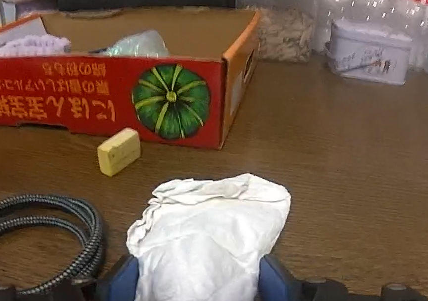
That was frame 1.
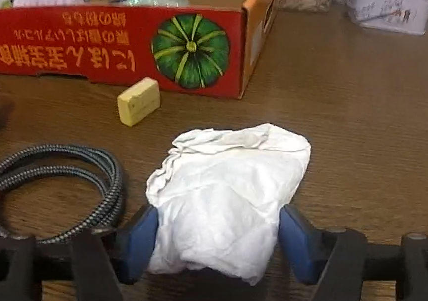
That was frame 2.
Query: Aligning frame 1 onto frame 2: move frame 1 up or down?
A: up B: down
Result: A
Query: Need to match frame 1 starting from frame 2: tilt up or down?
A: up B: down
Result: A
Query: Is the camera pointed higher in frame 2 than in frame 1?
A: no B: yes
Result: A
